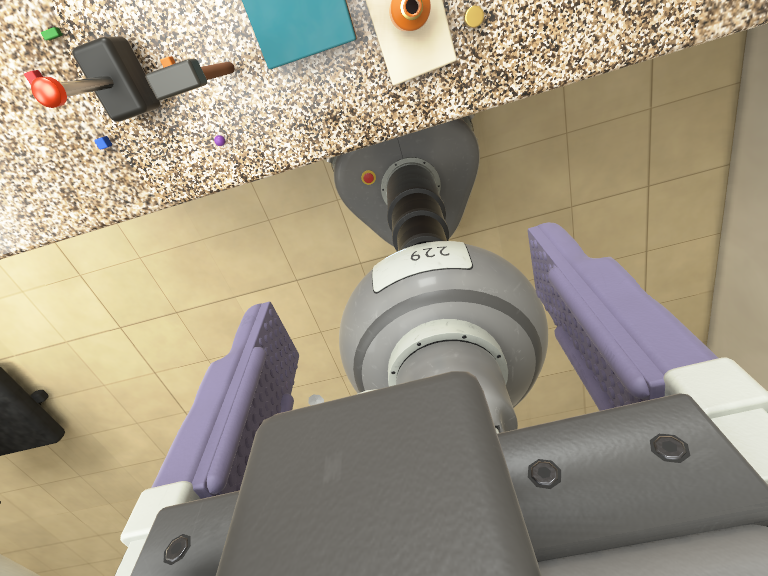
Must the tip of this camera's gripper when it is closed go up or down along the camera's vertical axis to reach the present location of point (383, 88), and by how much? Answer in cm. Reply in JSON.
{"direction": "up", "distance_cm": 30.9}

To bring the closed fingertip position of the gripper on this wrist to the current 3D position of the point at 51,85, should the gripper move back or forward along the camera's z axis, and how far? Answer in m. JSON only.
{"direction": "forward", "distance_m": 0.313}

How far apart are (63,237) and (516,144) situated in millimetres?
1426

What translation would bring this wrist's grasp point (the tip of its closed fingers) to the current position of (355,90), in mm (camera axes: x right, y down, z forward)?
(-51, -306, 489)

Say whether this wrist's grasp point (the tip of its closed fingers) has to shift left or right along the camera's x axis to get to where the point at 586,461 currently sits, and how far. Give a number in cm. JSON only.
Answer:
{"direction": "right", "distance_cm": 2.2}

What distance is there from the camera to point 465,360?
511mm

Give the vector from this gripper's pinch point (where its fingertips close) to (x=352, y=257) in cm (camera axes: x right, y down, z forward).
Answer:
(-14.4, -13.5, 166.6)

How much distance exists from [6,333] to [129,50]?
2098mm

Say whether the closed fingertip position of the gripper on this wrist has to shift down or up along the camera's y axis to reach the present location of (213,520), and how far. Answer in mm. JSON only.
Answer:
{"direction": "down", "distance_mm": 37}

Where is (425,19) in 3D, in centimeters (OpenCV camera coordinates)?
(5.0, -32.3, 50.7)

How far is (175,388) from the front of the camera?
2.212m

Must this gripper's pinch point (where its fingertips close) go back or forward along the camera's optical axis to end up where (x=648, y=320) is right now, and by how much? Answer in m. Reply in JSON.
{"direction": "back", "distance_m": 0.065}

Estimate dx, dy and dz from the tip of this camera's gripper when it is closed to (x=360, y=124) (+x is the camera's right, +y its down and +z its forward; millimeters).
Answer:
(-45, -264, 515)

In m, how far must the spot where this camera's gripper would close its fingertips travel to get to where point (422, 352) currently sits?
0.391

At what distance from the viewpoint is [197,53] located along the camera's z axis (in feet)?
2.034

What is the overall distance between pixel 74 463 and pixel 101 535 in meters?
0.783

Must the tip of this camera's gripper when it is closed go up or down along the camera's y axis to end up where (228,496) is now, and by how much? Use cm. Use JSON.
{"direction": "down", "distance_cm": 3.5}

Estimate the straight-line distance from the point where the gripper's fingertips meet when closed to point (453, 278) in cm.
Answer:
42.7

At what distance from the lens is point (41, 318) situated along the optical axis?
197.6 centimetres

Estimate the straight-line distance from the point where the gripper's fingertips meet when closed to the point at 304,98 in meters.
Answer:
0.591
